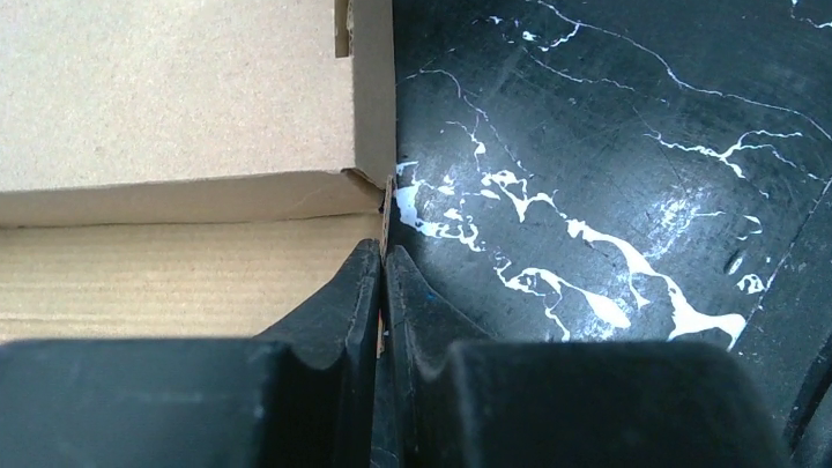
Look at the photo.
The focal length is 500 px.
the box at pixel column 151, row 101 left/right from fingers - left 6 centimetres
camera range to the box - 14 centimetres
